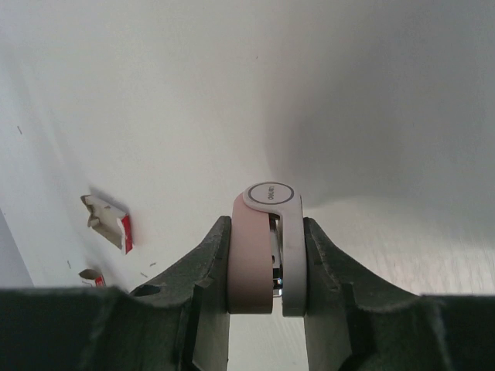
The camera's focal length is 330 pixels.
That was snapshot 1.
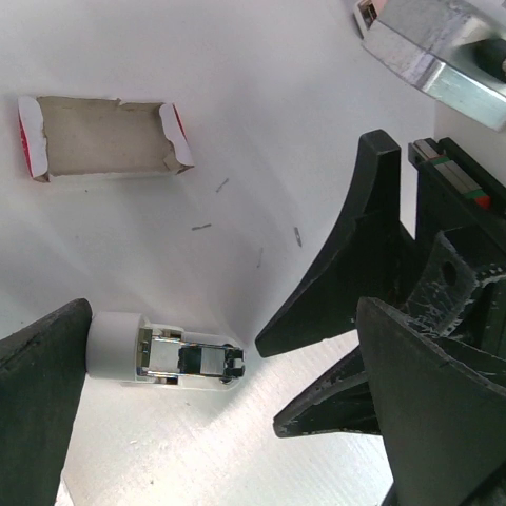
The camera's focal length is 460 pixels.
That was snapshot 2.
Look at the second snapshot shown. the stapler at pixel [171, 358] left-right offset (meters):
left: 0.024
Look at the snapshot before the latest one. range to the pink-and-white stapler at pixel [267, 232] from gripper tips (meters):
0.025
